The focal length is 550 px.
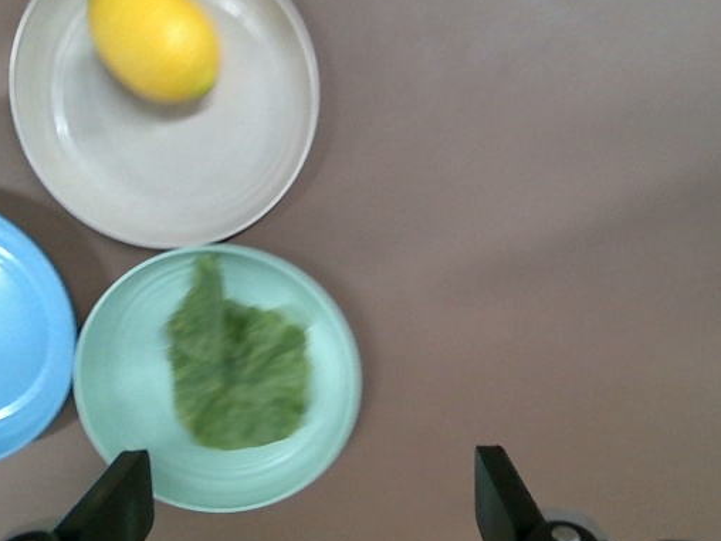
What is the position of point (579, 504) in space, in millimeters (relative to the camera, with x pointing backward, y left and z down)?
(-439, -173, 185)

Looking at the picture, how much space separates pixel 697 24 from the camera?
375 mm

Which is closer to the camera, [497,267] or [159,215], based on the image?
[159,215]

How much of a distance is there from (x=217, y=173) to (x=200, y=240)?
47 mm

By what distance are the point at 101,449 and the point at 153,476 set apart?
4.4 centimetres

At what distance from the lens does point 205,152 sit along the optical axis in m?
0.371

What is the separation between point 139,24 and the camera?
1.022 feet

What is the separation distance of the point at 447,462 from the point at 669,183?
26.4cm

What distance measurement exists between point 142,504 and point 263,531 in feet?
1.071

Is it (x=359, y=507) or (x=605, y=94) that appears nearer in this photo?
(x=605, y=94)

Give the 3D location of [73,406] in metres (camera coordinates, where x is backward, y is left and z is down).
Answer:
(-0.407, 0.214, 0.102)

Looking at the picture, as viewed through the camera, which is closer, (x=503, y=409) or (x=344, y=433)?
(x=344, y=433)

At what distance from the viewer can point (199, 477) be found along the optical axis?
1.338ft

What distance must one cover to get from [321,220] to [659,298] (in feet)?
0.845

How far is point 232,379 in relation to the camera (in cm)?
39.3

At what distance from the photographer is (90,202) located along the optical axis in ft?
1.197

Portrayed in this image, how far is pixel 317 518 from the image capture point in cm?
43.5

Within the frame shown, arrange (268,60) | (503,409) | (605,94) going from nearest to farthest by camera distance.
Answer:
(268,60)
(605,94)
(503,409)

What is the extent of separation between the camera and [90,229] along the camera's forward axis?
385 mm

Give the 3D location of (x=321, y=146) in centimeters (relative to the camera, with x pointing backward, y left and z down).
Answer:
(-38.3, 2.7, -8.7)

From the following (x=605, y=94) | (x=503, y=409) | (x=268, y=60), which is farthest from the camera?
(x=503, y=409)

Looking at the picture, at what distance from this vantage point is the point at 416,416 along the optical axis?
422 millimetres

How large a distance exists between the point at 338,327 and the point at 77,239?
0.645ft
